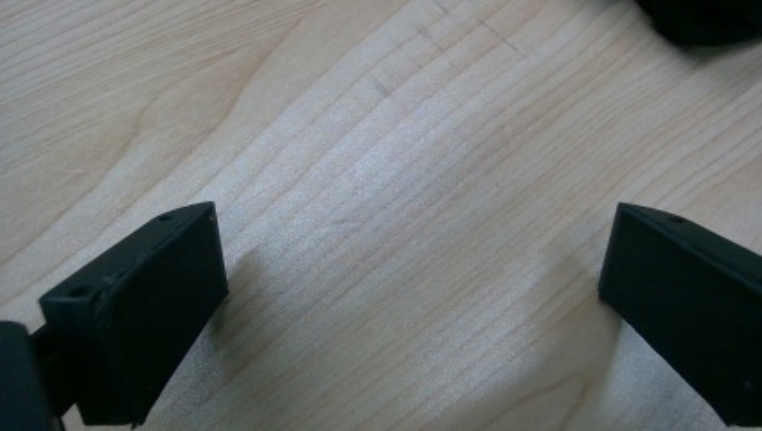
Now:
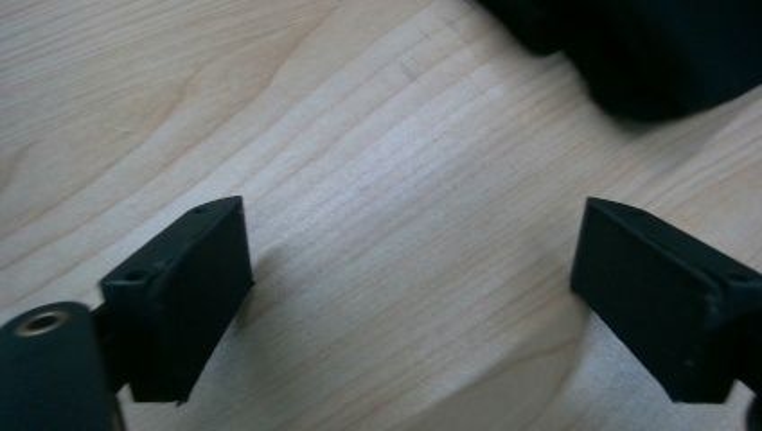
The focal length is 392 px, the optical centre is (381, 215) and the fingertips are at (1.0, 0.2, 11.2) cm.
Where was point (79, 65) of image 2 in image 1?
[22, 101]
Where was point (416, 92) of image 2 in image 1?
[390, 109]
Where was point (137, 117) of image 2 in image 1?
[89, 157]
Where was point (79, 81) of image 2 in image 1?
[22, 120]
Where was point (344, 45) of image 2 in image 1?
[310, 62]
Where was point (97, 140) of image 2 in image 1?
[46, 186]
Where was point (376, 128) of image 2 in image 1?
[350, 152]
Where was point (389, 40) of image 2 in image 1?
[358, 53]
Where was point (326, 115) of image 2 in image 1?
[295, 141]
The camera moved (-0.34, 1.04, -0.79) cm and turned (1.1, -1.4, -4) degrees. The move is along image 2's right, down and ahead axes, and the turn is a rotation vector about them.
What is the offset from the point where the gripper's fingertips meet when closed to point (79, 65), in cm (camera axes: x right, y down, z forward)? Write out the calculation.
Same point in image 1: (22, 101)
Lens distortion: small
With the camera's turn undone = (22, 101) rotated by (-1.1, 1.4, 4) degrees = (49, 88)
Shift in x = 49 - 79 = -30 px
Pixels from centre = 49 - 381 = -332 px
Depth = (focal length * move right - pixels from centre * move ahead) / shift = (392 * (-0.34) - (-332) * (-0.79)) / (-30) = (-133.28 - 262.28) / (-30) = -395.56 / (-30) = 13.2 cm
Right of the camera = (x - centre x) * depth / focal length = (79 - 381) * 13.2 / 392 = -10.2 cm
Down from the camera = (y - centre y) * depth / focal length = (65 - 215) * 13.2 / 392 = -5.1 cm
From the fingertips = (right, down, depth) - fingertips = (-10.2, -5.1, 13.2) - (1.0, 0.2, 11.2) = (-11.2, -5.3, 2.0) cm
Would the fingertips close on that exact spot? no
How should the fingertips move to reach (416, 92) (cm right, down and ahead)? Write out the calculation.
Same point in image 1: (390, 109)
Lens distortion: small
With the camera's turn undone = (390, 109) rotated by (-1.1, 1.4, 4) degrees = (407, 118)
Shift in y = 118 - 92 = 26 px
Pixels from centre = 118 - 215 = -97 px
Depth = (focal length * move down - pixels from centre * move ahead) / shift = (392 * 1.04 - (-97) * (-0.79)) / 26 = (407.68 - 76.63) / 26 = 331.05 / 26 = 12.7 cm
Right of the camera = (x - centre x) * depth / focal length = (416 - 381) * 12.7 / 392 = 1.1 cm
Down from the camera = (y - centre y) * depth / focal length = (92 - 215) * 12.7 / 392 = -4.0 cm
From the fingertips = (right, down, depth) - fingertips = (1.1, -4.0, 12.7) - (1.0, 0.2, 11.2) = (0.1, -4.2, 1.5) cm
Would the fingertips close on that exact spot? no
